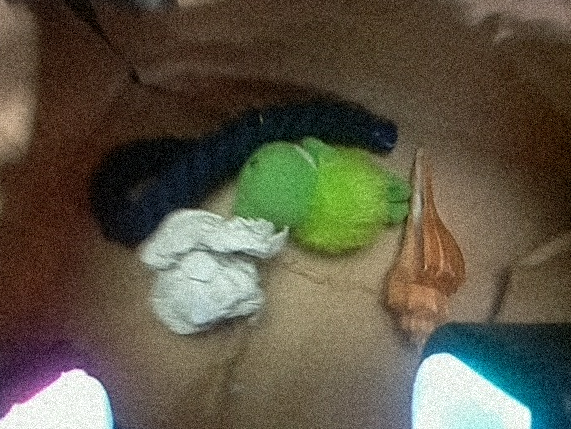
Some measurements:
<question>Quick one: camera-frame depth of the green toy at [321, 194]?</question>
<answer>16.9 centimeters</answer>
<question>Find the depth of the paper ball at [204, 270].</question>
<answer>14.7 centimeters</answer>
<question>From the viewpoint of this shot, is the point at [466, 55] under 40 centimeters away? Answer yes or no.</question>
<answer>yes</answer>
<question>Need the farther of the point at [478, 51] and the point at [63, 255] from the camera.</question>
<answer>the point at [63, 255]</answer>
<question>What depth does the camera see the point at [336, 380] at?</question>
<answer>19.2 centimeters</answer>
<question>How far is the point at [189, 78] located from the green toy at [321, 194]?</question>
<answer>9.0 centimeters</answer>
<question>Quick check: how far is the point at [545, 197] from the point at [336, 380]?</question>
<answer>13.3 centimeters</answer>
